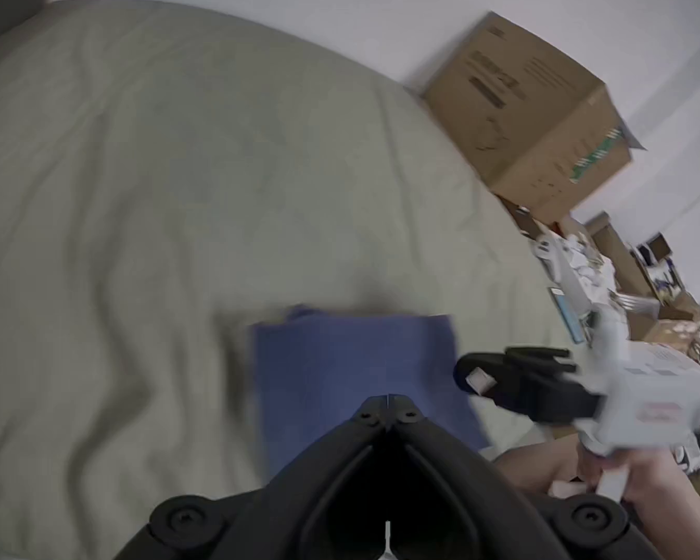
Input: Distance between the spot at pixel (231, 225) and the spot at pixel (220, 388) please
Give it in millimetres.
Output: Roughly 157 millimetres in a straight line.
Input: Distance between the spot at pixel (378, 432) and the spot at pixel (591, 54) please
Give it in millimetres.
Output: Roughly 1864 millimetres in a straight line.
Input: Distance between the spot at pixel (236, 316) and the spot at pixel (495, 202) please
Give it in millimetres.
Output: Roughly 788 millimetres in a straight line.
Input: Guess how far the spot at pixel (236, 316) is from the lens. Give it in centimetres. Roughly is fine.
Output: Depth: 24 centimetres.
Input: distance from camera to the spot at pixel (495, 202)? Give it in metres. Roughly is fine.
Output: I'd say 0.77 metres.
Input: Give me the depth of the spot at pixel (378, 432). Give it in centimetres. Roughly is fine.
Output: Roughly 8 centimetres from the viewpoint.
